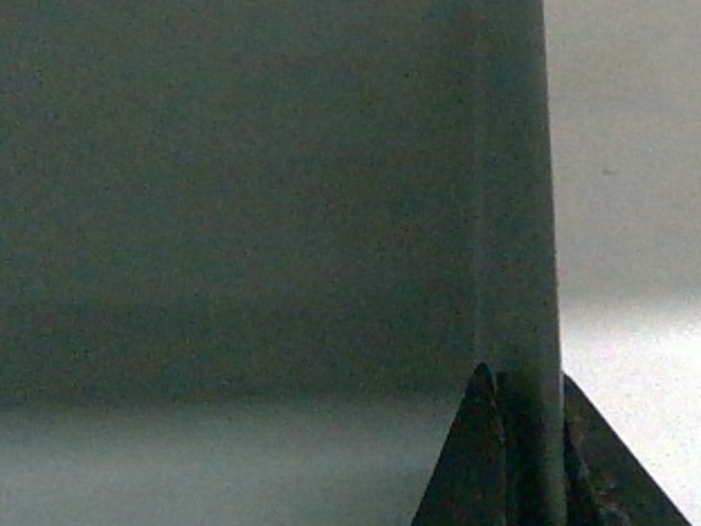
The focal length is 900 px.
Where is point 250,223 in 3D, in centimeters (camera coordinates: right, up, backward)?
(-1.3, 0.5, -12.1)

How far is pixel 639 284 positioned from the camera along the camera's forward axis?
0.20m

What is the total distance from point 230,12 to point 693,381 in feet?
0.39

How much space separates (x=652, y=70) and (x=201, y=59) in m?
0.13

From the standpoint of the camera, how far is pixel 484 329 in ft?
0.37

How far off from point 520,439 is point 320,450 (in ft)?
0.08

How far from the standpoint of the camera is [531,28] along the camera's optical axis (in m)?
0.12

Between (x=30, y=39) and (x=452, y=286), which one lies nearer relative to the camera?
(x=452, y=286)

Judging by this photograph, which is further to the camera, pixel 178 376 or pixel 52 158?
pixel 52 158

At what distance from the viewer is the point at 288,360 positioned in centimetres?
11.1

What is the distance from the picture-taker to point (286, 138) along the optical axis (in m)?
0.13

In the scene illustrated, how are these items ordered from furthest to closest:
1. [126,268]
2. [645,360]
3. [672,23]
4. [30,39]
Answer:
[672,23] → [645,360] → [30,39] → [126,268]

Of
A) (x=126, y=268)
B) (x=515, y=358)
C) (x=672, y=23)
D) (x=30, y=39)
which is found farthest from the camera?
(x=672, y=23)

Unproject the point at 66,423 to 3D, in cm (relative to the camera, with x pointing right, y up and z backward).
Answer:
(-3.3, -1.9, -11.1)

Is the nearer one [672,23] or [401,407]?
[401,407]

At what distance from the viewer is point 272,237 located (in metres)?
0.12

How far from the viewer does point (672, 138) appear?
212mm

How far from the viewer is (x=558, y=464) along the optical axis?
0.276ft

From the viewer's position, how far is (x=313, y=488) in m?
0.11

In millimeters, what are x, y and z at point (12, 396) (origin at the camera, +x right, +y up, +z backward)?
(-41, -16, -114)

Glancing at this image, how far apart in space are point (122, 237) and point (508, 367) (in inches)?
2.18

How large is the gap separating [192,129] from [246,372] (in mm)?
39
